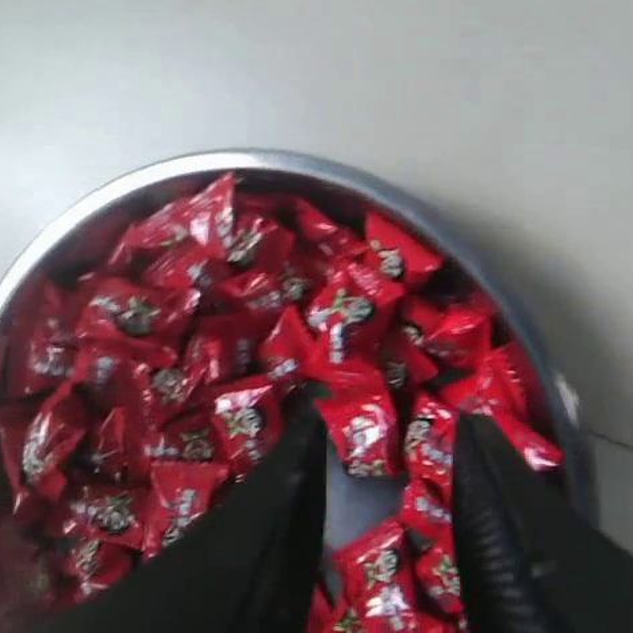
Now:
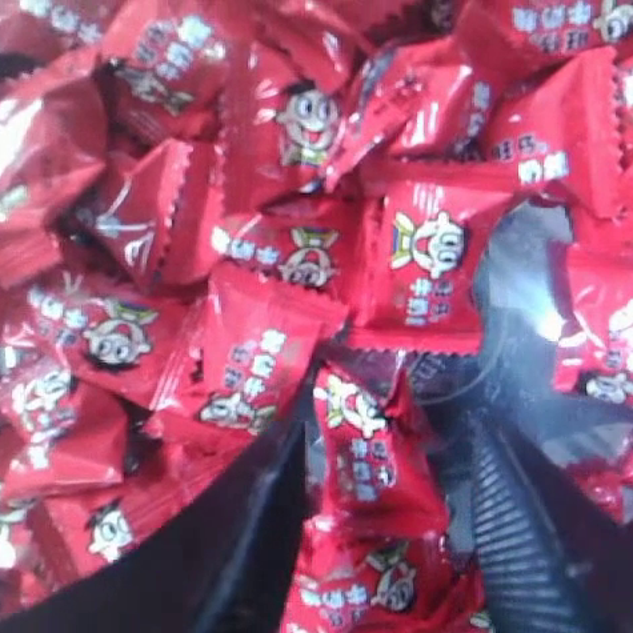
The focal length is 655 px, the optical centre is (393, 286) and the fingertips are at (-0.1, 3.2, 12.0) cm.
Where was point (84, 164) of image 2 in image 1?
[76, 433]
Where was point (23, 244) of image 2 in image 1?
[53, 479]
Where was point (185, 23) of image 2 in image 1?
[99, 361]
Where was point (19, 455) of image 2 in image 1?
[78, 589]
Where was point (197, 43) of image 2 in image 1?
[108, 367]
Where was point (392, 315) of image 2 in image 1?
[244, 462]
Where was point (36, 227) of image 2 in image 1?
[54, 469]
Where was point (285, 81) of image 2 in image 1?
[148, 370]
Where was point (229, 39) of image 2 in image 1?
[119, 361]
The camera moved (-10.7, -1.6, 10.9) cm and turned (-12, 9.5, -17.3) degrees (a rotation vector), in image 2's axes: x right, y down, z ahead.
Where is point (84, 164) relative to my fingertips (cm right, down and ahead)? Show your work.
In image 1: (76, 433)
Lens distortion: small
Without the rotation = (76, 433) rotated by (12, -9.5, 17.3) degrees = (-78, 176)
Shift in x = -78 - 84 = -162 px
Pixels from centre = -78 - 393 = -471 px
Depth = (focal length · move right - pixels from centre · move ahead) / shift = (655 · (-10.7) - (-471) · 10.9) / (-162) = (-7008.5 - (-5133.9)) / (-162) = -1874.6 / (-162) = 11.6 cm
Right of the camera = (x - centre x) · depth / focal length = (84 - 393) · 11.6 / 655 = -5.5 cm
Down from the camera = (y - centre y) · depth / focal length = (164 - 286) · 11.6 / 655 = -2.2 cm
From the fingertips = (right, down, depth) - fingertips = (-5.5, -2.2, 11.6) - (-0.1, 3.2, 12.0) = (-5.4, -5.4, -0.4) cm
Between the fingers? no
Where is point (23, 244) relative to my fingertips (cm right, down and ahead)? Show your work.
In image 1: (53, 479)
Lens distortion: small
Without the rotation = (53, 479) rotated by (12, -9.5, 17.3) degrees = (-114, 217)
Shift in x = -114 - 23 = -137 px
Pixels from centre = -114 - 393 = -507 px
Depth = (focal length · move right - pixels from centre · move ahead) / shift = (655 · (-10.7) - (-507) · 10.9) / (-137) = (-7008.5 - (-5526.3)) / (-137) = -1482.2 / (-137) = 10.8 cm
Right of the camera = (x - centre x) · depth / focal length = (23 - 393) · 10.8 / 655 = -6.1 cm
Down from the camera = (y - centre y) · depth / focal length = (244 - 286) · 10.8 / 655 = -0.7 cm
From the fingertips = (right, down, depth) - fingertips = (-6.1, -0.7, 10.8) - (-0.1, 3.2, 12.0) = (-6.0, -3.9, -1.2) cm
Between the fingers? no
